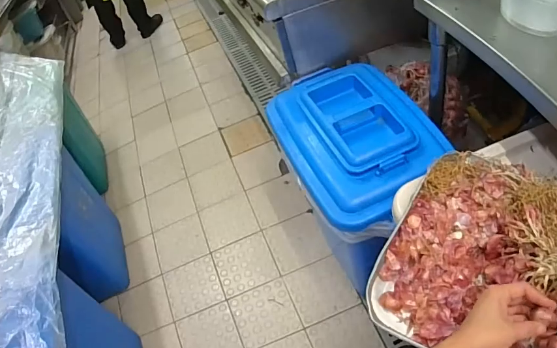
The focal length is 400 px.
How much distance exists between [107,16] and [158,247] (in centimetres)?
206.6

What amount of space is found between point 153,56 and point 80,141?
1.22m

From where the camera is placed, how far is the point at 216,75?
2.21 m

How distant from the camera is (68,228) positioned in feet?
3.81

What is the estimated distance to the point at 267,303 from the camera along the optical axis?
128.2cm

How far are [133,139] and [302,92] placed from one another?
50.94 inches

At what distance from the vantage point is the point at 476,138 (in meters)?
1.44

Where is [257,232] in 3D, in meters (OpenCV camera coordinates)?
(-0.080, 0.218, 1.481)

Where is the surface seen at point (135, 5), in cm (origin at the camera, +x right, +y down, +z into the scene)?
(-105.7, -129.2, 269.0)

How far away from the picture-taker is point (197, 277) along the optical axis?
1.41 m

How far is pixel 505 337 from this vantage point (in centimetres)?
35.6

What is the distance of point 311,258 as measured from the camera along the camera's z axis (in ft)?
4.38

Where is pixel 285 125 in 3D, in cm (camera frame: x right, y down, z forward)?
(1.7, -11.7, 96.1)

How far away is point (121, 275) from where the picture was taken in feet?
4.61

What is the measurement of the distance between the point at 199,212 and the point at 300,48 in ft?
2.76

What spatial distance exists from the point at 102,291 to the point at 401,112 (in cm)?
108.5

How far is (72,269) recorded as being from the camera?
1090 mm
